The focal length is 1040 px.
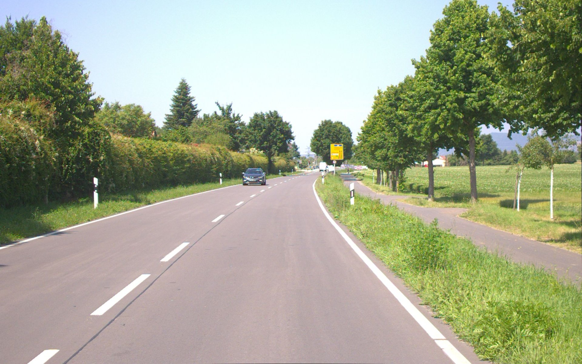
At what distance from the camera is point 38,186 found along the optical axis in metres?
30.9

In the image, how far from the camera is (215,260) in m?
17.1

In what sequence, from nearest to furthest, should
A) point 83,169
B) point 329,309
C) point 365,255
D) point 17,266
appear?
point 329,309 < point 17,266 < point 365,255 < point 83,169

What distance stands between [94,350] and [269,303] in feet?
11.2

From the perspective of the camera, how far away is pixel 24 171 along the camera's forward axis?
95.7 ft

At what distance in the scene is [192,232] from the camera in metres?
23.6

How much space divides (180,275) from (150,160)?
1483 inches

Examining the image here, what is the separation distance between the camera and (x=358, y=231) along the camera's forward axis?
24588mm

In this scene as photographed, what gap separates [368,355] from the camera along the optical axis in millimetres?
8553

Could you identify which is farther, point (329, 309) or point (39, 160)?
point (39, 160)

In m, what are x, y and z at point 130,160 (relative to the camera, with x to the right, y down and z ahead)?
(-7.08, -0.81, 46.22)

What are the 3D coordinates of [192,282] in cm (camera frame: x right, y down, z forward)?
(-128, 138, 1382)

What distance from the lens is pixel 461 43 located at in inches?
2149

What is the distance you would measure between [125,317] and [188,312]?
0.73 meters

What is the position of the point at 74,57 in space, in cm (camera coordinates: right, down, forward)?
(-787, -441, 3806)

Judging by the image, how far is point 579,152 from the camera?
3999 centimetres

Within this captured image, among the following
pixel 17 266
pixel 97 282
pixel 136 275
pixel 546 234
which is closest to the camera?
pixel 97 282

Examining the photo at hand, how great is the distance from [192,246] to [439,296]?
8885 millimetres

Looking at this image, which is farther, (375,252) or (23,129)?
(23,129)

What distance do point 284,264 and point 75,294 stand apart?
15.3ft

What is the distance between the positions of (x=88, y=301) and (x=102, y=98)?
27.7 m

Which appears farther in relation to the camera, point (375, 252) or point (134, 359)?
point (375, 252)

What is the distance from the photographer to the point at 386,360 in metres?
8.38
